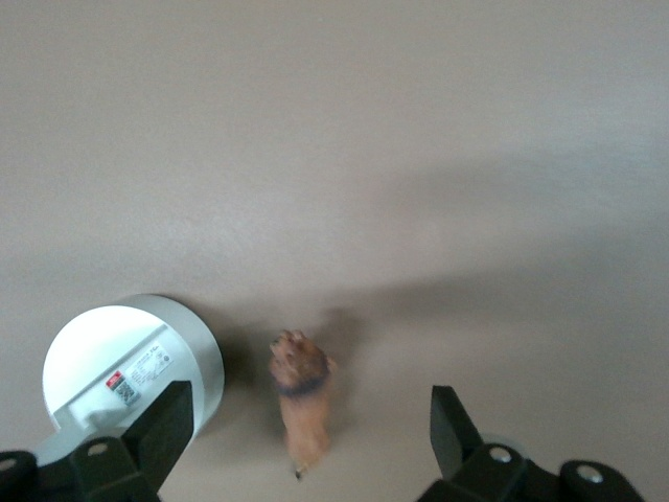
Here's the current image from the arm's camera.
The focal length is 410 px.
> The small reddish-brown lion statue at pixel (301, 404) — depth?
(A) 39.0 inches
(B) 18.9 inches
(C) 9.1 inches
(C)
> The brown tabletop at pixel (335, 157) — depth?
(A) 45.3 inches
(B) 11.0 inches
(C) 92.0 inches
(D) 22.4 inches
(B)
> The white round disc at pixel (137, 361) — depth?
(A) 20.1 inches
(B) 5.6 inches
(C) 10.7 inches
(C)
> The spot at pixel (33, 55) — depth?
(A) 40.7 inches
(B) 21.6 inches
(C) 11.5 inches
(C)
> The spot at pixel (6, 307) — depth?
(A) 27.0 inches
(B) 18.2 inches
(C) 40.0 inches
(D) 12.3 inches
(D)
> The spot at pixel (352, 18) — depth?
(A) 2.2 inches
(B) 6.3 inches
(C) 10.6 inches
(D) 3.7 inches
(C)
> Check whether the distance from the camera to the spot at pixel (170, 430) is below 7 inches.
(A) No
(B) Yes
(B)
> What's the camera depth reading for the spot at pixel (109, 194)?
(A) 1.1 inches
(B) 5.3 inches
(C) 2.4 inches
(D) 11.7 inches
(D)
